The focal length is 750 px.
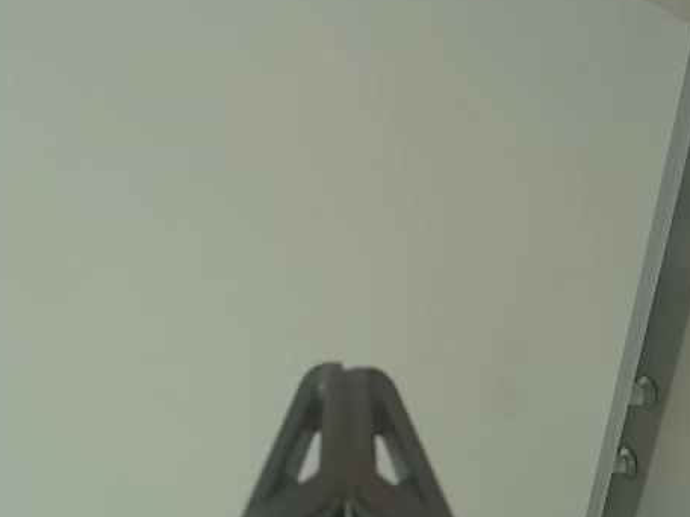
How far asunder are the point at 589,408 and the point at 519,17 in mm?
420

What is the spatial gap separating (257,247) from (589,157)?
12.39 inches

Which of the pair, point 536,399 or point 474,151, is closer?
point 474,151

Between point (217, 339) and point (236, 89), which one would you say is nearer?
point (236, 89)

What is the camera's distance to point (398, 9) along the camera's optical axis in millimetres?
630

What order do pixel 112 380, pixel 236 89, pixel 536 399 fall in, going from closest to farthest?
pixel 236 89 < pixel 112 380 < pixel 536 399

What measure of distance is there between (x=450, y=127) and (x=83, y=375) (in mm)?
413

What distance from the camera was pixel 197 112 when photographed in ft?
2.083

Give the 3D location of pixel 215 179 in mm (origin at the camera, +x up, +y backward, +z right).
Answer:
(68, -657, -114)

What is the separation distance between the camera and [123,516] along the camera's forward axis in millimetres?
771

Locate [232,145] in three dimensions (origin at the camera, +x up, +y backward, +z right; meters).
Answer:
(0.096, -0.650, -0.098)

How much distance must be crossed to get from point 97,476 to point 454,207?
0.452 meters

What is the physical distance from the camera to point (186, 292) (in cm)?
69.0

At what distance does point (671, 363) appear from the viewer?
2.775ft

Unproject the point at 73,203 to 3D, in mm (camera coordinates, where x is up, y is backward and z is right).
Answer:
(47, -643, -236)

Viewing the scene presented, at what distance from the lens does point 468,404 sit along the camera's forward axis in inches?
30.95

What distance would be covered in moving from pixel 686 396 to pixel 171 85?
2.047ft

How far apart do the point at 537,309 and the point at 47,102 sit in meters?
0.493

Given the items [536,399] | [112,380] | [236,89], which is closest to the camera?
[236,89]

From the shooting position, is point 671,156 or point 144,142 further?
point 671,156

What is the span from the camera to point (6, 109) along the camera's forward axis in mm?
608

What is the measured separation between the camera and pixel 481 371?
0.774m

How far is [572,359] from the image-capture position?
78.4 centimetres
